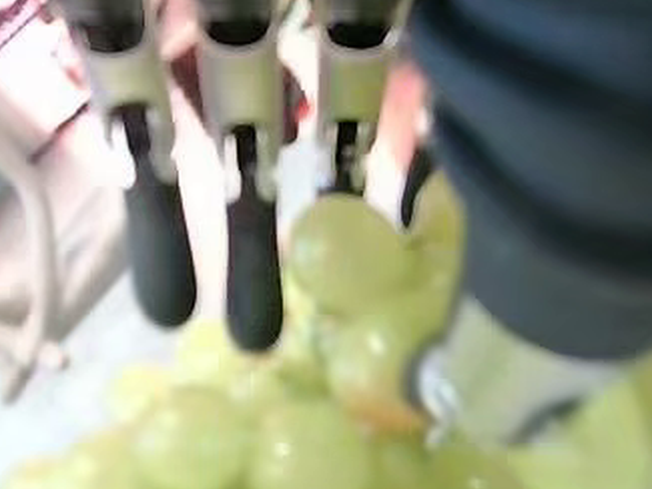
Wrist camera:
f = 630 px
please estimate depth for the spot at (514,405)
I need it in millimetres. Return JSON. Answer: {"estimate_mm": 88}
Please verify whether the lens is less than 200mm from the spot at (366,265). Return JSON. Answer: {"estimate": true}
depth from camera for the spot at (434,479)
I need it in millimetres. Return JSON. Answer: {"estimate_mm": 121}
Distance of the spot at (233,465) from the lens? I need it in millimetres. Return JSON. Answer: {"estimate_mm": 104}
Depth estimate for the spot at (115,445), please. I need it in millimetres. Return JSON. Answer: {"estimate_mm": 107}
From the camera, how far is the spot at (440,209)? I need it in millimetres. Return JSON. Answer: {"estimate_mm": 134}
